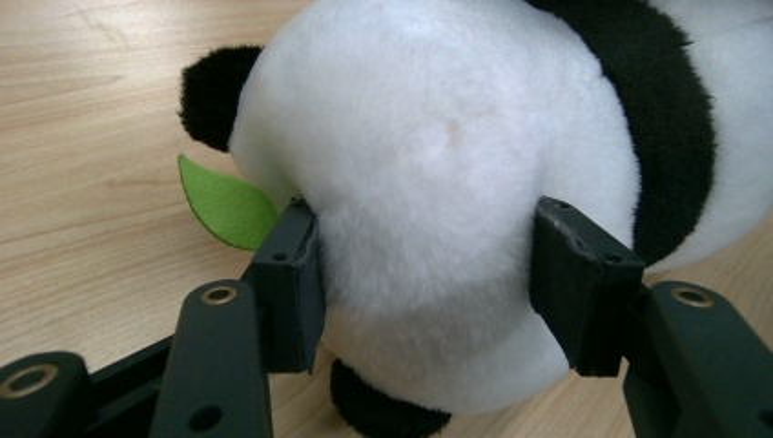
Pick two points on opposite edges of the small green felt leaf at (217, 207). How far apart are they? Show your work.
Physical size: about 1.8 cm
Opposite edges: (207, 229), (233, 177)
Size in the image = sqrt((233 - 207)^2 + (229 - 177)^2) = 58 px
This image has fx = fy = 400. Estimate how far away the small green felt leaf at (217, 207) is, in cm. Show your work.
Depth = focal length * physical size / size in the image = 400 * 1.8 / 58 = 12.4 cm
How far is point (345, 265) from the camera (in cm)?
8.7
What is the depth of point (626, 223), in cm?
10.5
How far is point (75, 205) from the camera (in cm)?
14.7
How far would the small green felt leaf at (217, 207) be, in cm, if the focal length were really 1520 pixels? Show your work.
Depth = focal length * physical size / size in the image = 1520 * 1.8 / 58 = 47.2 cm
